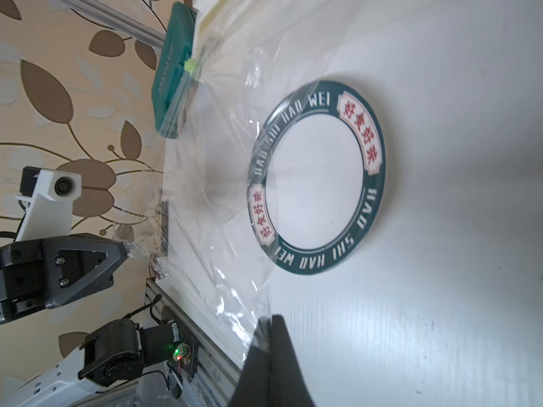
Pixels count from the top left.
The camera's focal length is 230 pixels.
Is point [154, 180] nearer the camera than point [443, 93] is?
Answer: no
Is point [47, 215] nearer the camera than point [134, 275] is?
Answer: yes
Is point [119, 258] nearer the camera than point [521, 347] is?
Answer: no
